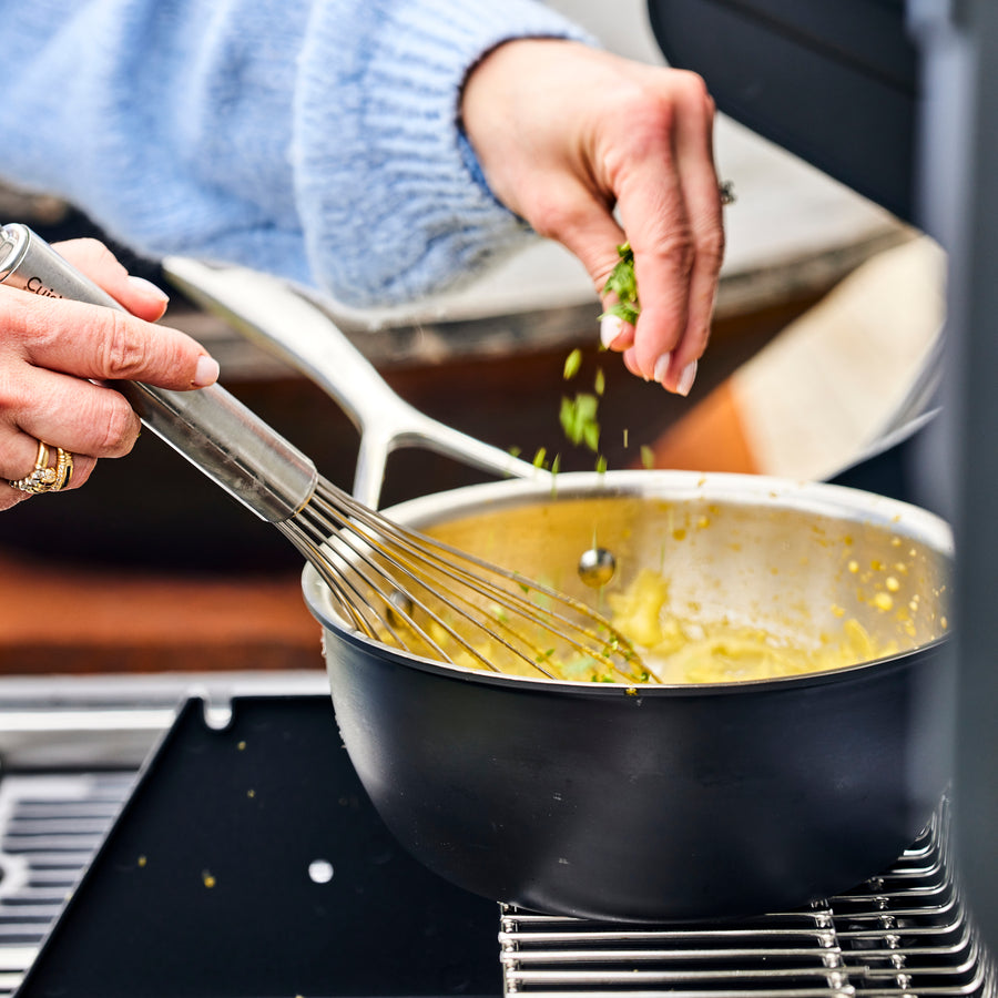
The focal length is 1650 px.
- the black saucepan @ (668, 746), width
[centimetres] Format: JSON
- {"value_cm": 16}
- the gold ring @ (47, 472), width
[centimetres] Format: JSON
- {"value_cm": 2}
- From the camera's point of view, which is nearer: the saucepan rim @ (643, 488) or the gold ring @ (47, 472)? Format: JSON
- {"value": "gold ring"}
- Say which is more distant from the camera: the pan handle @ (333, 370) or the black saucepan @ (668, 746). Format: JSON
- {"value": "pan handle"}
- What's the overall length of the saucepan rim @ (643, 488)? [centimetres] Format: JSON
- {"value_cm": 22}
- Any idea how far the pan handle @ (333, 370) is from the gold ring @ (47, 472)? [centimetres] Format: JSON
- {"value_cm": 13}
